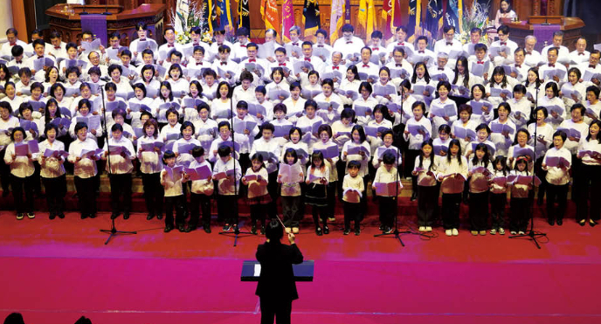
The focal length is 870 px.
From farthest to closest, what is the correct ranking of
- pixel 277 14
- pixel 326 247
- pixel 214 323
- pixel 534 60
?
pixel 277 14, pixel 534 60, pixel 326 247, pixel 214 323

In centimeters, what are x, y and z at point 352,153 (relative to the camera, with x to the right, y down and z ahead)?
(58, -10, 972)

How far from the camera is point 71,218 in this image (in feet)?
33.4

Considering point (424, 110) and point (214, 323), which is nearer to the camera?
point (214, 323)

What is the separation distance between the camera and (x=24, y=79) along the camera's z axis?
1076cm

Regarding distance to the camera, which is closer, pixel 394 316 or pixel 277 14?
pixel 394 316

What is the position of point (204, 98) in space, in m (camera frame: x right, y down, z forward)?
(-1.17, -0.78, 10.61)

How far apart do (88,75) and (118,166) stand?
1.78 metres

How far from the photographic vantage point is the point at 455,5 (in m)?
15.0

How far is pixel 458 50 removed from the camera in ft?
38.7

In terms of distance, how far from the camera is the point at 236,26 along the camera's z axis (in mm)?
16879

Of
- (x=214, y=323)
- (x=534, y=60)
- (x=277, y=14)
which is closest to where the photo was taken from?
(x=214, y=323)

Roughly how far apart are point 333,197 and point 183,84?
252 cm

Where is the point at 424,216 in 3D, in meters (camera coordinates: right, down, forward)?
(1.39, 0.61, 9.76)

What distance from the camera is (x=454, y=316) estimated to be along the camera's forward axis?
778 centimetres

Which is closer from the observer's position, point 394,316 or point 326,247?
point 394,316

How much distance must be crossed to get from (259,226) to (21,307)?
9.50ft

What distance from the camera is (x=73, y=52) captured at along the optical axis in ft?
36.9

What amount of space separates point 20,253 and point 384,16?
8436 mm

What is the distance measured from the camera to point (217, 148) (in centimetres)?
977

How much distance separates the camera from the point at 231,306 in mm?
7987

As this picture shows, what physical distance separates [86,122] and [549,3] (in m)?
8.67

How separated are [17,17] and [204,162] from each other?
712 centimetres
